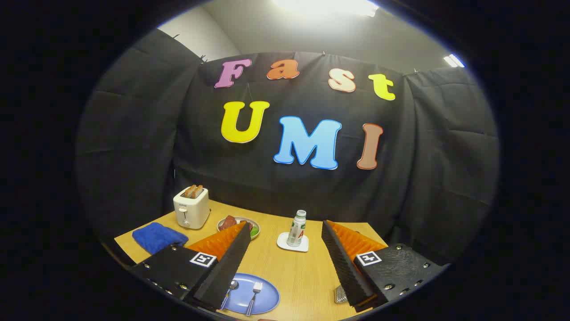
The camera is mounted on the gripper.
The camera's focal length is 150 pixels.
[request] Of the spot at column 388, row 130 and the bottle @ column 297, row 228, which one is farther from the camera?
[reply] The spot at column 388, row 130.
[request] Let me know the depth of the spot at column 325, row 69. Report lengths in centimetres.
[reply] About 78.3 centimetres.
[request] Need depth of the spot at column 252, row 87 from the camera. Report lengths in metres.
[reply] About 0.876 metres.
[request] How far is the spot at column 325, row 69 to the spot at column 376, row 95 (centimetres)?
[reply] About 40.5 centimetres.
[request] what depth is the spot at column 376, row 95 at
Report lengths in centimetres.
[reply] About 73.9 centimetres.
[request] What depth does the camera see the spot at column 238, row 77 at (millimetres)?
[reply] About 892 millimetres.
